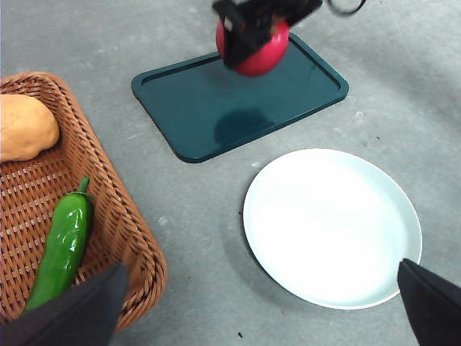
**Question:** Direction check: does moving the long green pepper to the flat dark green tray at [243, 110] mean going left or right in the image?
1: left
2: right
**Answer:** 2

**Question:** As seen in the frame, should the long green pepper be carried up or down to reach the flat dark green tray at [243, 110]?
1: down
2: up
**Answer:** 2

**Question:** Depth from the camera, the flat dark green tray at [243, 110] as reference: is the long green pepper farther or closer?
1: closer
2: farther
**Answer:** 1

